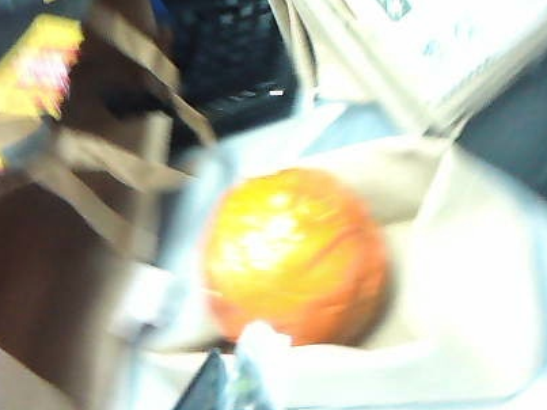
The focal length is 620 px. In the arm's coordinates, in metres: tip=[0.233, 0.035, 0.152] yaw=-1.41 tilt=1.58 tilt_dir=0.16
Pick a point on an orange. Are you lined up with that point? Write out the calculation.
Orange: pixel (293, 255)
Going straight down, the gripper lands: below the image
Gap right in the image: about -0.032 m
Gap up in the image: about 0.110 m
Image right, in the arm's axes = (cos(yaw), sin(yaw)) = (cos(-1.41), sin(-1.41)) = (0.160, -0.987)
Image up, in the arm's axes = (-sin(yaw), cos(yaw)) = (0.987, 0.160)
Move = gap right * image right + gap up * image up = -0.032 * (0.160, -0.987) + 0.110 * (0.987, 0.160) = (0.103, 0.049) m
New position = tip + move = (0.233, 0.035) + (0.103, 0.049) = (0.336, 0.084) m
Distance to move = sqrt(0.103^2 + 0.049^2) = 0.114 m
Lined up (within 0.02 m)? 0.114 >= 0.02, so no
